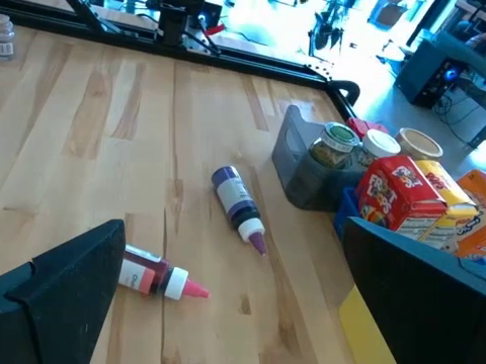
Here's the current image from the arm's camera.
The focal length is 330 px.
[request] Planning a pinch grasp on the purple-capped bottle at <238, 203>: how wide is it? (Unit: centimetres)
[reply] 3.4 centimetres
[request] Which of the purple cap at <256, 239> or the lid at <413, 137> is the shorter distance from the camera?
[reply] the purple cap
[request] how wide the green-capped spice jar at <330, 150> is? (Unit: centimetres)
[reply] 4.2 centimetres
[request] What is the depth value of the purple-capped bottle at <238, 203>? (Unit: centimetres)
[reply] 38.1 centimetres
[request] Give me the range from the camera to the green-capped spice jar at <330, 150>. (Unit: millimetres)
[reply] 398 millimetres
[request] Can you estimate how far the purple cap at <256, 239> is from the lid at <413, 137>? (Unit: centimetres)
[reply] 25.7 centimetres
